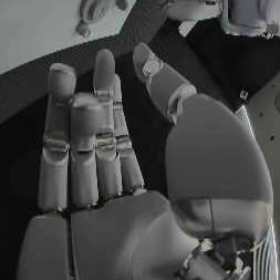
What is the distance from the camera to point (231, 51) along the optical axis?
2.001 meters

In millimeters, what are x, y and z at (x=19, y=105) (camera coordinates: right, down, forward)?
(-227, -41, 222)

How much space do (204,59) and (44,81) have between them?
264.4cm

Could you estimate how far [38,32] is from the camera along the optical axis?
150mm

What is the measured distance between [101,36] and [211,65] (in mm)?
2532

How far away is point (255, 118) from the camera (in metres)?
1.724

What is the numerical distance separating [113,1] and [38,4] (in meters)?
0.161

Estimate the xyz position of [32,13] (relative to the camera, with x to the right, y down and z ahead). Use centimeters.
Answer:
(-13.1, -11.2, 12.1)

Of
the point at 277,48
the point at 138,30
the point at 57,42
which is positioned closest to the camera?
the point at 57,42

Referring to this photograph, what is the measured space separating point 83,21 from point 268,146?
192.5cm

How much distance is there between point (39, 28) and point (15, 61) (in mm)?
50

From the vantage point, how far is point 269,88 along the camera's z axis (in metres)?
1.753

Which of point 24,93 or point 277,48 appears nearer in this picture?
point 24,93

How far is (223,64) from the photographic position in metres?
2.169

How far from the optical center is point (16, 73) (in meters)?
0.167

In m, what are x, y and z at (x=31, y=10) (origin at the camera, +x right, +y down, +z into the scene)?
(-0.129, -0.113, 0.116)

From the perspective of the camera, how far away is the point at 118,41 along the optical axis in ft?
1.361

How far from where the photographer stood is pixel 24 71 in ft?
0.591

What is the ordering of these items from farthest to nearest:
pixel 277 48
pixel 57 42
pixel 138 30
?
pixel 277 48 > pixel 138 30 > pixel 57 42

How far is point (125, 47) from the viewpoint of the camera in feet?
1.637

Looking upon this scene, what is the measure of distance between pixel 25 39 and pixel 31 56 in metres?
0.032

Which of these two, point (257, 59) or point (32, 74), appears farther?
point (257, 59)

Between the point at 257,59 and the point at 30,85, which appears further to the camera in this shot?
the point at 257,59
